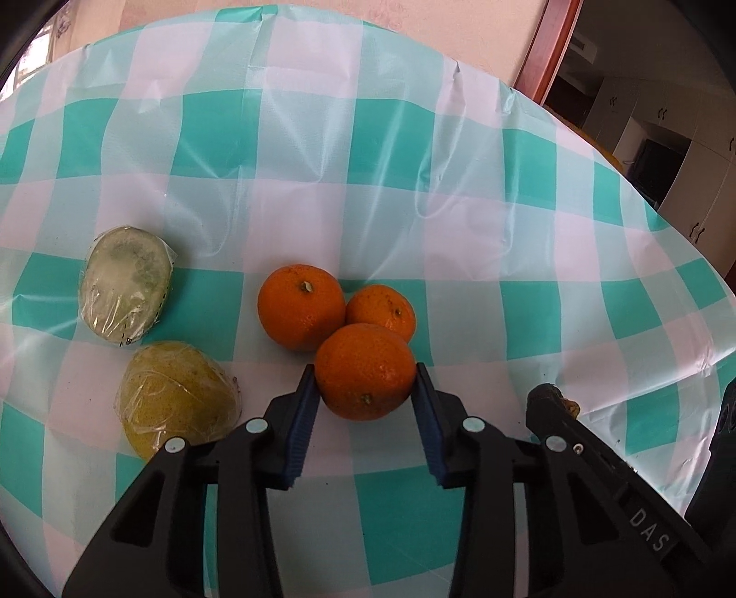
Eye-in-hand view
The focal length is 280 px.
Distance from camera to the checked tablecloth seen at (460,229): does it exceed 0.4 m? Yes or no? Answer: no
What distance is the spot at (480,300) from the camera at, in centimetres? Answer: 18.3 cm
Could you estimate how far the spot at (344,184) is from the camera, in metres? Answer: 0.158 m
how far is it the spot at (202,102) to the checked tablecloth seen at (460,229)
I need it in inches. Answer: 7.3 in
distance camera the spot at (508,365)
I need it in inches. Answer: 6.9 in
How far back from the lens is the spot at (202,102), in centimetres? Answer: 11.5 cm
